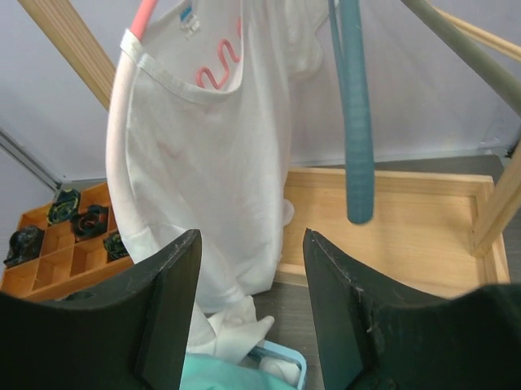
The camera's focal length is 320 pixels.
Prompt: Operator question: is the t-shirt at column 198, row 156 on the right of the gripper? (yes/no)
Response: No

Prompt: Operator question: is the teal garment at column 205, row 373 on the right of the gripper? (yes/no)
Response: No

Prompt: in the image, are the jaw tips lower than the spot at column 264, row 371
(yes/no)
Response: No

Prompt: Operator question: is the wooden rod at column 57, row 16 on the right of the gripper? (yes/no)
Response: No

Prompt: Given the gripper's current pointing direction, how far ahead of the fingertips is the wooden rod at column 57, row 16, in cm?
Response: About 29.9cm

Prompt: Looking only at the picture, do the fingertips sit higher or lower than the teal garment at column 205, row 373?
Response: Higher

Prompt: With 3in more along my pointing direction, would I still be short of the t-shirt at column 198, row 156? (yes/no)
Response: Yes

